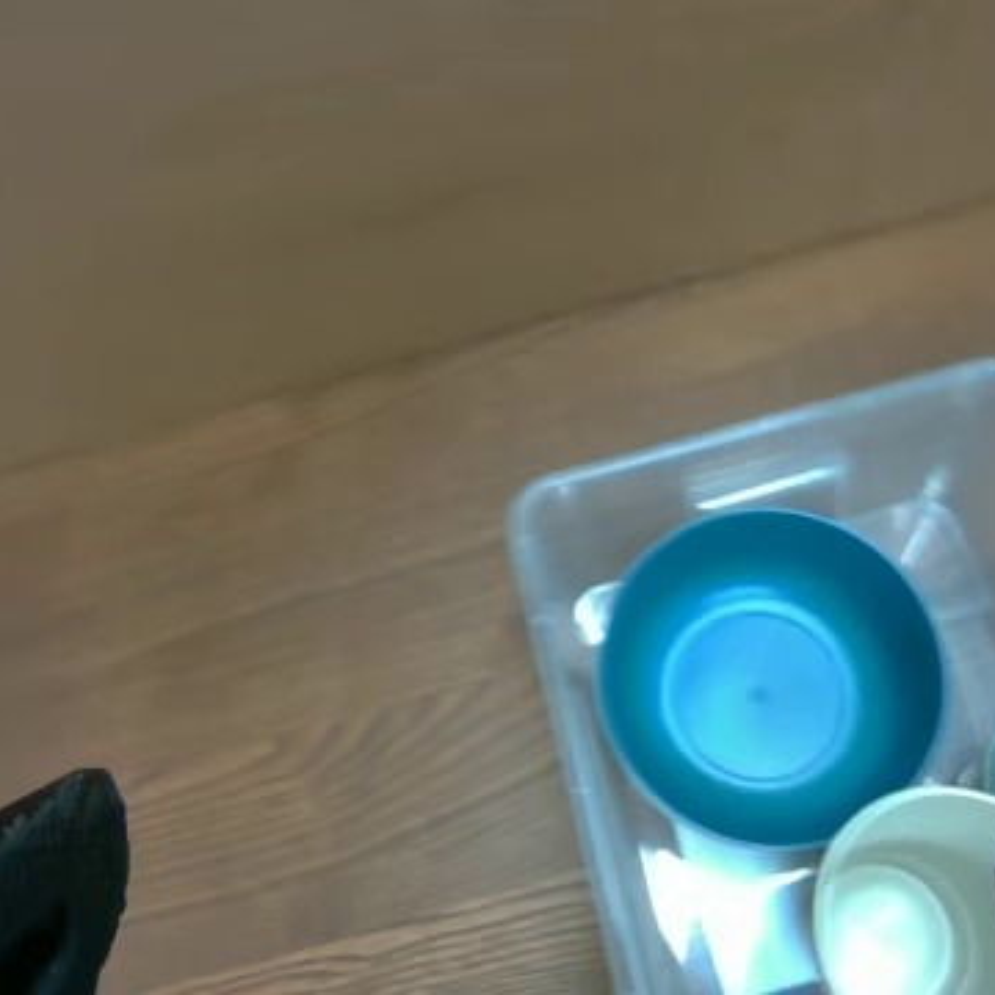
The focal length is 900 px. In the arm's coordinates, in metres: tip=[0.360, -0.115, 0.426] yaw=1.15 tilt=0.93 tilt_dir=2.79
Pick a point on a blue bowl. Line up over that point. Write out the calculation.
Blue bowl: pixel (769, 653)
Where the gripper would land: (645, 931)
Error right in the picture ≈ 0.074 m
Error up in the picture ≈ 0.143 m
Picture right, in the arm's axes = (cos(yaw), sin(yaw)) = (cos(1.15), sin(1.15)) = (0.408, 0.913)
Picture up, in the arm's axes = (-sin(yaw), cos(yaw)) = (-0.913, 0.408)
Move = error right × picture right + error up × picture up = 0.074 × (0.408, 0.913) + 0.143 × (-0.913, 0.408) = (-0.100, 0.126) m
Goal = tip + move = (0.360, -0.115) + (-0.100, 0.126) = (0.260, 0.011) m
Length of the move = √((-0.100)² + 0.126²) = 0.161 m
Lined up before the move (within 0.02 m)? 0.161 ≥ 0.02, so no
